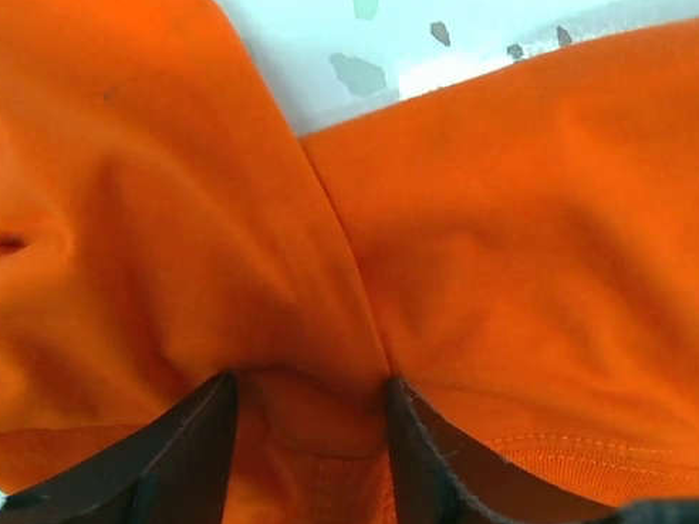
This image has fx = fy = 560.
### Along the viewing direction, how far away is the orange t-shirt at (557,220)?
137mm.

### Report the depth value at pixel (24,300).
127mm.

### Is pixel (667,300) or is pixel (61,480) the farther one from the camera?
Pixel (667,300).

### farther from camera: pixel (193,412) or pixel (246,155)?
Pixel (246,155).

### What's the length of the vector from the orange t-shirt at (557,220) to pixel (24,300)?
128mm.

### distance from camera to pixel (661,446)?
150mm.

